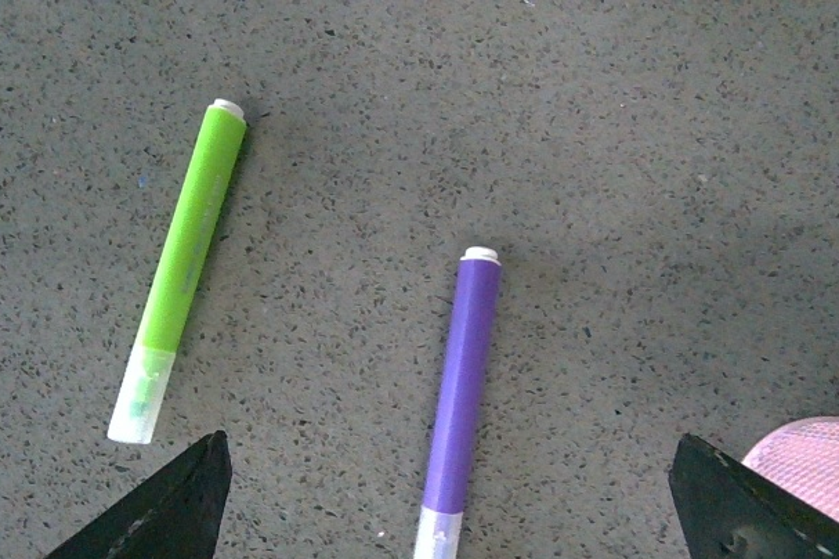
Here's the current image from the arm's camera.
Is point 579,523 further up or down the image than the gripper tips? down
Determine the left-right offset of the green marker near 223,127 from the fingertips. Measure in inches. left by 2.9 inches
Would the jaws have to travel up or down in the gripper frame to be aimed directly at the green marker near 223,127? up
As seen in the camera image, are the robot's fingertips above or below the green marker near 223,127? below
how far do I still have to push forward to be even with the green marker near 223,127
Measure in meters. 0.139 meters
